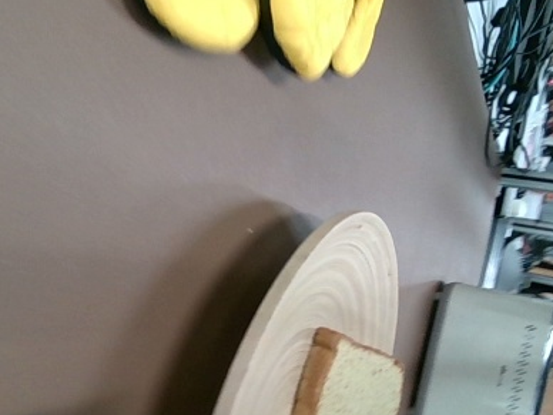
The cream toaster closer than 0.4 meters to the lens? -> no
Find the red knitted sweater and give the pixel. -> red knitted sweater not found
